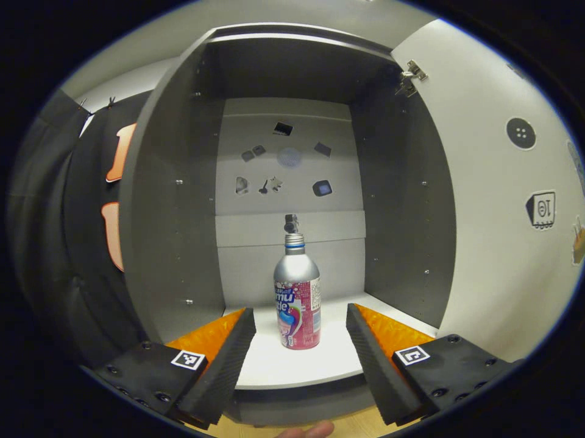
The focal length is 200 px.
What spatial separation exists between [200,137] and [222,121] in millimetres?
193

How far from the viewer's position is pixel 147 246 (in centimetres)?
13.5

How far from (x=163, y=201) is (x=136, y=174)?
2.29 inches

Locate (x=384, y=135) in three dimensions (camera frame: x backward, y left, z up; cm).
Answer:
(-35.2, -19.7, 20.5)

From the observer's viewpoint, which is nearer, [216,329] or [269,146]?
[216,329]

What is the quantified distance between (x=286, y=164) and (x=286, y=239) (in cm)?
26.6

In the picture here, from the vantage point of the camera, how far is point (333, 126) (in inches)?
18.71

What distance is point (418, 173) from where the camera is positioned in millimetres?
272

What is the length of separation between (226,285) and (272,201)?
0.802 feet

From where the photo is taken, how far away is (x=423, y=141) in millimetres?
244

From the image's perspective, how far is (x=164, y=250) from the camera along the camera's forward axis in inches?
6.57

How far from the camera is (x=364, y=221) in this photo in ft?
1.524

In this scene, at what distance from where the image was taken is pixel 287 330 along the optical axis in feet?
0.763

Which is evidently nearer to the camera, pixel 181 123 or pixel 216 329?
pixel 216 329

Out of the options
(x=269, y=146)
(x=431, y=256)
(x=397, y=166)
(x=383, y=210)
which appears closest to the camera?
(x=431, y=256)

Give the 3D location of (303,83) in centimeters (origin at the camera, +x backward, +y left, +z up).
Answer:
(-36.8, -2.4, 38.0)

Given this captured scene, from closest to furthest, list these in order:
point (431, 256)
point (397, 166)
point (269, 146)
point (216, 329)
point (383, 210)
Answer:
point (216, 329)
point (431, 256)
point (397, 166)
point (383, 210)
point (269, 146)

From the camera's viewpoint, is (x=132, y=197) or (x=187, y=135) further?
(x=187, y=135)

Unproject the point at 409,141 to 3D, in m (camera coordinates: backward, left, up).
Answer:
(-0.278, -0.210, 0.160)

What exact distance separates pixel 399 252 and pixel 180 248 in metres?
0.369

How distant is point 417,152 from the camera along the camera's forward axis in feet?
0.874

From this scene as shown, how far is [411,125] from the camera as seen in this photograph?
0.857ft

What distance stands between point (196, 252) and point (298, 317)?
184 millimetres
